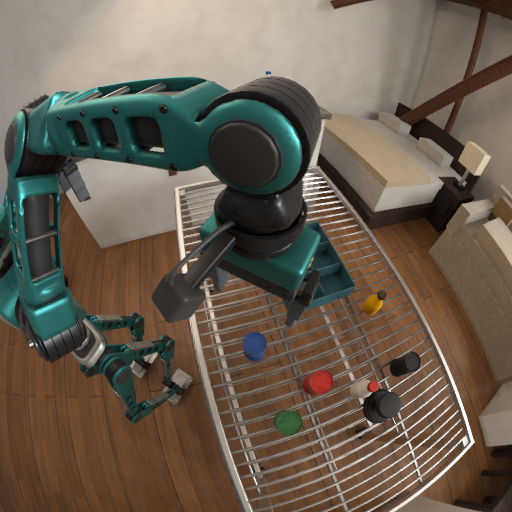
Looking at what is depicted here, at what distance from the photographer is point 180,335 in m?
1.383

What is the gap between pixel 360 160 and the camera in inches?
69.85

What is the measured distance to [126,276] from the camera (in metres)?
1.627

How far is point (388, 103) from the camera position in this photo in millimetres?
2672

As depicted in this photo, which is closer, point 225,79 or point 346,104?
point 225,79

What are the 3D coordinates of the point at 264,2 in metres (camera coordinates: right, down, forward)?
(0.089, -2.642, 1.340)

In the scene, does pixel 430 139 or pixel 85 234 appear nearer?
pixel 85 234

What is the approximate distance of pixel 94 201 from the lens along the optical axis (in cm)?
140.8

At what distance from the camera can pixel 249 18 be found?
148.4cm

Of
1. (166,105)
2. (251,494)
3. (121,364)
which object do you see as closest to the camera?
(166,105)

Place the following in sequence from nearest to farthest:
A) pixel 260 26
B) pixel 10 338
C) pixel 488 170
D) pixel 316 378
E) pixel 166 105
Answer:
pixel 166 105
pixel 316 378
pixel 10 338
pixel 260 26
pixel 488 170

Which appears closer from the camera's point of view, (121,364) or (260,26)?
(121,364)

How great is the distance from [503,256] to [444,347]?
0.877m

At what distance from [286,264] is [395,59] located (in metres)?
3.966

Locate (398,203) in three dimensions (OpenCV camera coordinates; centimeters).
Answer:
(132.4, -48.8, 181.9)

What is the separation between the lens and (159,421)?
1.038m

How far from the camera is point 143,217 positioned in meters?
1.701

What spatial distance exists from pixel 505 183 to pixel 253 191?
371.1 cm

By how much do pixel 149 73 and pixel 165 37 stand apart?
0.438m

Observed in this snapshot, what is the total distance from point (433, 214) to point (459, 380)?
1756mm

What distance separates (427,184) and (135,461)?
3.171 metres

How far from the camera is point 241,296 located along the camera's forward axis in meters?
1.567

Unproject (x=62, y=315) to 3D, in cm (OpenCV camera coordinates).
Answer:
(-29.8, 9.2, 25.8)
